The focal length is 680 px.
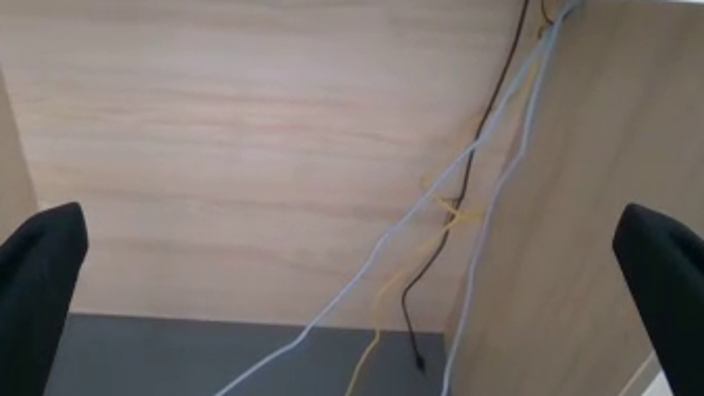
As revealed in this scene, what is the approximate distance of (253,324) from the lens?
132.7cm

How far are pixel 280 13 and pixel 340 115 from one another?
0.583 ft

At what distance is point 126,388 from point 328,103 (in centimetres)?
61.8

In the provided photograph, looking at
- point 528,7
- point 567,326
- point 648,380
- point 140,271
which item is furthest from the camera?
point 140,271

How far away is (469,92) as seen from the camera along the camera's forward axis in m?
1.014

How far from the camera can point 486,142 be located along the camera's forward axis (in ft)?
3.461

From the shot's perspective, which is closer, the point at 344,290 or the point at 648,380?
the point at 648,380

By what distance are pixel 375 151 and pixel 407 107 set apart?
88 millimetres

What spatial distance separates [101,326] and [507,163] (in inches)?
30.71

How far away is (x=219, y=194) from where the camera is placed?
1121mm

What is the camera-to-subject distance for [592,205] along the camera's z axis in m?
0.803

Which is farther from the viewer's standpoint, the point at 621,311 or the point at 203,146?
the point at 203,146

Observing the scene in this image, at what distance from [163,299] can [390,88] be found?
59.5 cm

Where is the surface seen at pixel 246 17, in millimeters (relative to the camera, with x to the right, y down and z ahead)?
(-138, -228, 927)

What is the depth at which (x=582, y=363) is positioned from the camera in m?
0.791

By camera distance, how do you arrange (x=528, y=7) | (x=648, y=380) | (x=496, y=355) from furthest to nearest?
(x=496, y=355), (x=528, y=7), (x=648, y=380)

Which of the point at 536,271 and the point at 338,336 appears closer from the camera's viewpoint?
the point at 536,271

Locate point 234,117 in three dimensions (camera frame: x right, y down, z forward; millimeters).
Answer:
(-172, -111, 1026)

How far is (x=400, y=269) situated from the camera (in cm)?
123.9

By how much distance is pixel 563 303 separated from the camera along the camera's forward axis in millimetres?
847

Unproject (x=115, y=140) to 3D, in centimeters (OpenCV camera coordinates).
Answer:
(-35.4, -8.2, 104.6)

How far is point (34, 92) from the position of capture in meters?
0.984

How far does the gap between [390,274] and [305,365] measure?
0.232 meters
